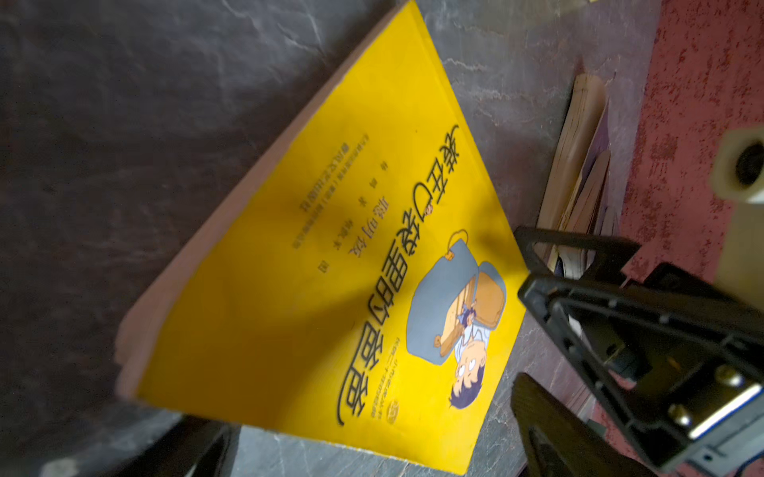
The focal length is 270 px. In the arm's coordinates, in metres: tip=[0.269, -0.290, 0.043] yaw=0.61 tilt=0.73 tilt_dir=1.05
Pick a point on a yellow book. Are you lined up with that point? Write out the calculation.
Yellow book: pixel (327, 320)
Going straight down, the gripper lands at: (355, 373)
Error right in the image: about -0.011 m
Error up in the image: about 0.024 m
Image right, in the arm's axes = (cos(yaw), sin(yaw)) = (cos(0.61), sin(0.61)) = (0.820, 0.573)
Image up, in the arm's axes = (-sin(yaw), cos(yaw)) = (-0.573, 0.820)
Move = error right * image right + error up * image up = -0.011 * (0.820, 0.573) + 0.024 * (-0.573, 0.820) = (-0.023, 0.013) m
Goal = tip + move = (0.269, -0.290) + (-0.023, 0.013) = (0.246, -0.277) m
Distance to move = sqrt((-0.023)^2 + 0.013^2) = 0.026 m
Lined up (within 0.02 m)? 0.026 >= 0.02, so no
